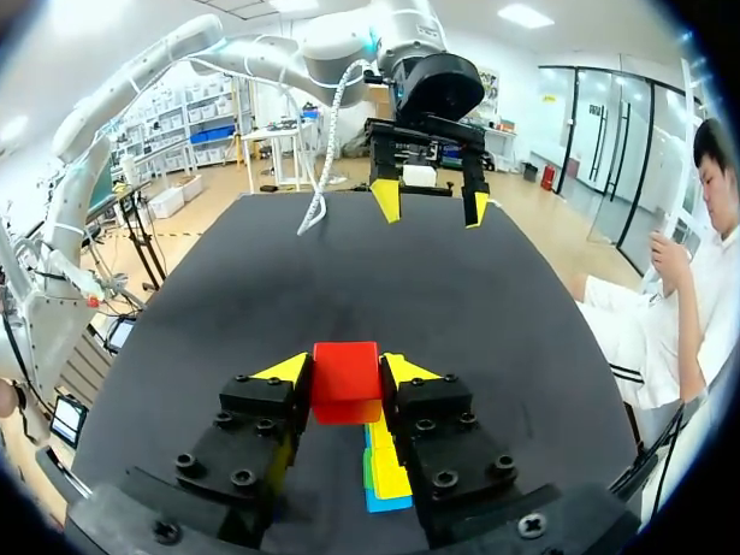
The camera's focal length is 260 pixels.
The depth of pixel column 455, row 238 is 444 mm.
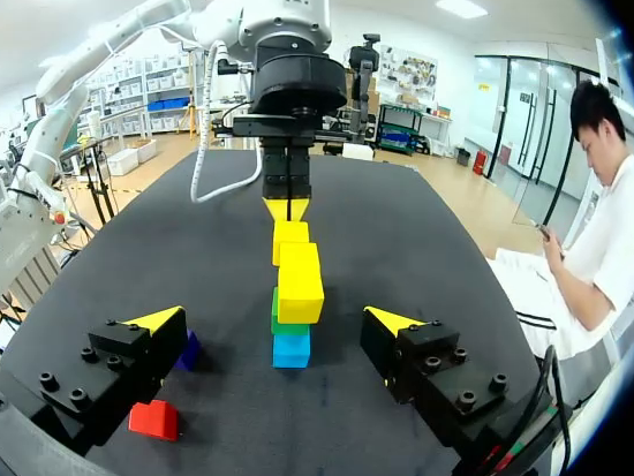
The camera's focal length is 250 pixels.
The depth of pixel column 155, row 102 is 3339 mm.
